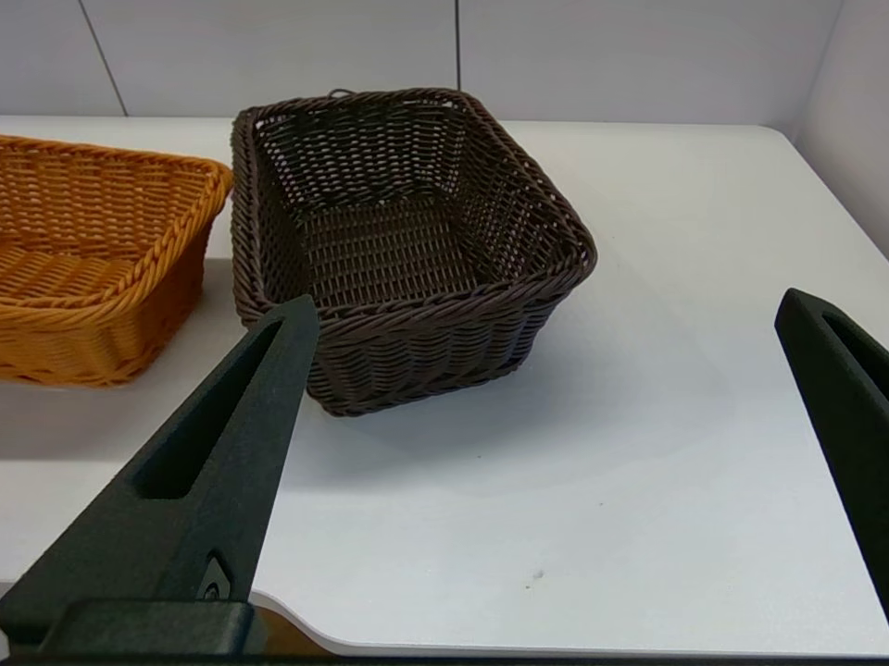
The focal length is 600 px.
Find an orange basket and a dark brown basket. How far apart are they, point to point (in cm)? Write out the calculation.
Orange basket: pixel (56, 229), depth ≈ 47.3 cm
Dark brown basket: pixel (405, 220), depth ≈ 53.0 cm
Difference in the image plane ≈ 27.2 cm
Depth difference = 53.0 − 47.3 = 5.7 cm
Total distance = √(difference in the image plane² + depth difference²) = √(27.2² + 5.7²) = 27.8 cm
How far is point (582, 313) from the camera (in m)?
0.439
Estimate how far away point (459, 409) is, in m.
0.365
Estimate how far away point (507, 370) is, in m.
0.382
